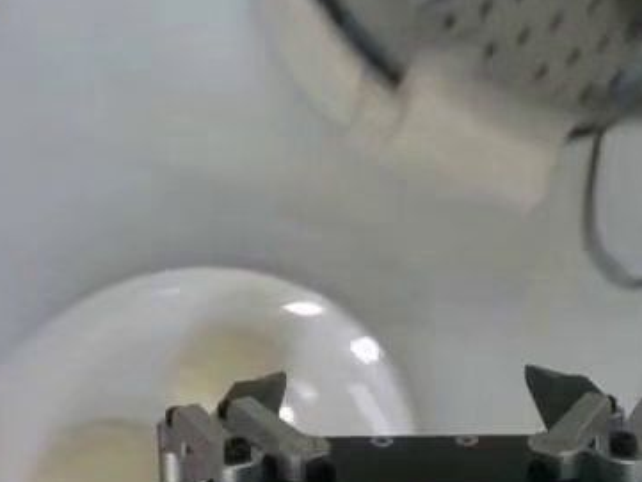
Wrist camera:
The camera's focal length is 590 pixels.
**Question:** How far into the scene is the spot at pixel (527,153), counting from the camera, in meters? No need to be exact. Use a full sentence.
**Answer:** Measured from the camera, the spot at pixel (527,153) is 0.27 meters away.

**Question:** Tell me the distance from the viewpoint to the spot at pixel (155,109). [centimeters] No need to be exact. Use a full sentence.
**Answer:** The distance between the lens and the spot at pixel (155,109) is 43 centimeters.

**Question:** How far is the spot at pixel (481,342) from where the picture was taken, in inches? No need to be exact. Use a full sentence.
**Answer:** From the viewpoint of this photo, the spot at pixel (481,342) is 19 inches away.

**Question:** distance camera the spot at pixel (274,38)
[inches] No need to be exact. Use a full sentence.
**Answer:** The spot at pixel (274,38) lies at roughly 17 inches from the camera.

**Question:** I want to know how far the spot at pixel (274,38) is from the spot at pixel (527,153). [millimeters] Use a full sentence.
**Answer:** The distance from the spot at pixel (274,38) to the spot at pixel (527,153) is 241 millimeters.

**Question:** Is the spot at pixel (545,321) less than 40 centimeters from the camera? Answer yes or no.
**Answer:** No.

